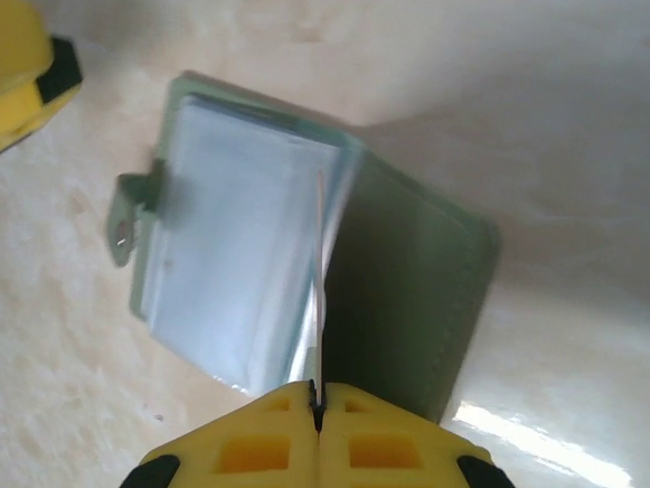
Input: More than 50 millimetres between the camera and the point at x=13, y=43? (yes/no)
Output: yes
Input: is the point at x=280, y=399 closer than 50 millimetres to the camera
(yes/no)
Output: no
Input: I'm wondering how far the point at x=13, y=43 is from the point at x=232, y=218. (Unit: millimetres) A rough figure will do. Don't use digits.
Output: seventy-nine millimetres
